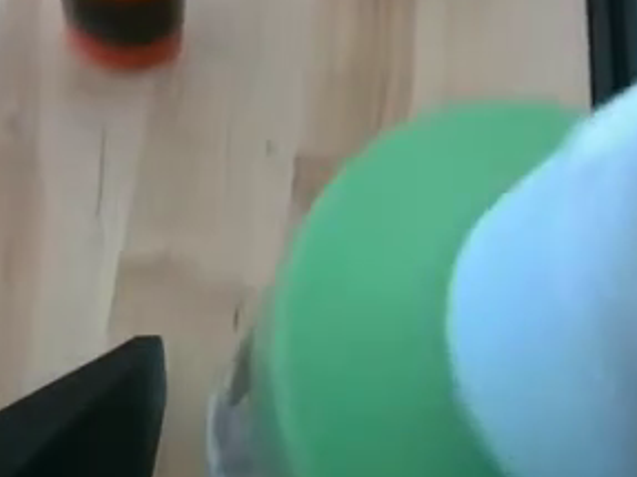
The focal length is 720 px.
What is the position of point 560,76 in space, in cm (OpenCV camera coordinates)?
(8.1, -5.4, 24.0)

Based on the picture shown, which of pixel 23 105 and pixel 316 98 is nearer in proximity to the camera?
pixel 23 105

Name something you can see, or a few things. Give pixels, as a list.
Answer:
- green bottle (489, 418)

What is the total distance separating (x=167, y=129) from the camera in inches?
8.05

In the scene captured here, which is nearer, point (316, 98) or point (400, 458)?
point (400, 458)

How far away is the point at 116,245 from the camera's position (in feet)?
0.628

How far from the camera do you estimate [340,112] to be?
218 millimetres

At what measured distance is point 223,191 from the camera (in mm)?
202

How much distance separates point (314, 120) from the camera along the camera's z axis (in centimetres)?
21.5

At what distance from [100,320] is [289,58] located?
0.096m

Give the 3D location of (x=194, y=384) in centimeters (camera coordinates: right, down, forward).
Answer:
(-3.2, 3.8, 18.5)

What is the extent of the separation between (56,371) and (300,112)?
10.0 cm

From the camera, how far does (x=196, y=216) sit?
19.8 centimetres

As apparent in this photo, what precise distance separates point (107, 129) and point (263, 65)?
50mm

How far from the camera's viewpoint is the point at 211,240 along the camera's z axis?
0.648 feet

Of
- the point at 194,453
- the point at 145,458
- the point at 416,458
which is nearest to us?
the point at 416,458

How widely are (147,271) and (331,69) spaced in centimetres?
8.4

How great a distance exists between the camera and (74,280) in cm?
18.6
